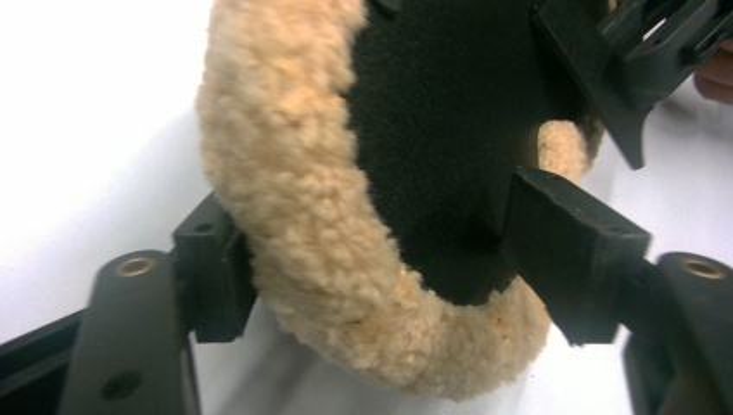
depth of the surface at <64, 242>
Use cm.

Looks like 10.1 cm.

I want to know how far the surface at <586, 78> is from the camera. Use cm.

Maybe 13.3 cm.

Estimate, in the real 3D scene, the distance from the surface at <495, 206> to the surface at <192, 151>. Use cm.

My estimate is 9.9 cm.

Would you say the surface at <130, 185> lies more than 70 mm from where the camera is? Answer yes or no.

Yes.

